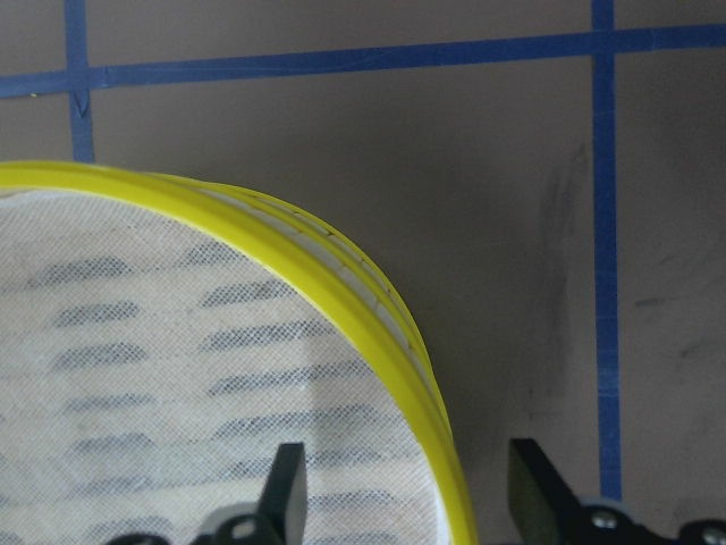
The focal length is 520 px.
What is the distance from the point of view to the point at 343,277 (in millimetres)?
134

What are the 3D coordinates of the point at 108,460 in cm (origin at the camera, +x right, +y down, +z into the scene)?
(-8.3, 6.1, 16.6)

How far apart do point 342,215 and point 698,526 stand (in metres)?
0.178

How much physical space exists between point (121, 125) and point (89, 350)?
4.97 inches

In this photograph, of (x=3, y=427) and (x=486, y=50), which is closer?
(x=3, y=427)

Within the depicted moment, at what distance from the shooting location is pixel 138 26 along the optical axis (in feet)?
0.793

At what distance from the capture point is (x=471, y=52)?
0.777 ft

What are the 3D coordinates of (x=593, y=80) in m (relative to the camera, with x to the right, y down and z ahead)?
(0.101, -0.085, 0.236)

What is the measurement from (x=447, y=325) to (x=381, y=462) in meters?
0.096

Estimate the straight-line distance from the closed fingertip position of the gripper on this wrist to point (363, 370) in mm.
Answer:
32

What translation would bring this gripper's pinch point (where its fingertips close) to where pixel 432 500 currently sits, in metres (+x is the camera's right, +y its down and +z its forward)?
(0.008, 0.011, 0.001)

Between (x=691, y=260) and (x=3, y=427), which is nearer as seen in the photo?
(x=3, y=427)

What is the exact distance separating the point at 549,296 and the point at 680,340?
6.4 cm

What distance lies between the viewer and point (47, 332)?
0.538ft

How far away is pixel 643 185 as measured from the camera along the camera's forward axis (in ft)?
0.781

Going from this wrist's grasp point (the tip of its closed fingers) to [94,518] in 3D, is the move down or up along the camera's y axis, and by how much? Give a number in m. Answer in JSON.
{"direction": "down", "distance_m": 0.020}

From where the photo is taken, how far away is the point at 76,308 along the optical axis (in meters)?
0.163

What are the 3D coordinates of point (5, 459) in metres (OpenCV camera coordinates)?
(-0.118, 0.061, 0.168)

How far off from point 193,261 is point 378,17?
5.81 inches

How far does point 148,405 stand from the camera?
0.165 m

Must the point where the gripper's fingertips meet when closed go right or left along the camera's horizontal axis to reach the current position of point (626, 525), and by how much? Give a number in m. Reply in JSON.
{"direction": "right", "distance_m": 0.041}

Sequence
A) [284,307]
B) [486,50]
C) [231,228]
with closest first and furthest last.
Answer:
[231,228]
[284,307]
[486,50]

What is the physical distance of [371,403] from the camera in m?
0.160

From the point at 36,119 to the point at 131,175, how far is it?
0.494 ft

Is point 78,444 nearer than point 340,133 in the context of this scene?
Yes

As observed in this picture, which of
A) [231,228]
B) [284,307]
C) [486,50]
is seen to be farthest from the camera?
[486,50]

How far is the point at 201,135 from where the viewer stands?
244 millimetres
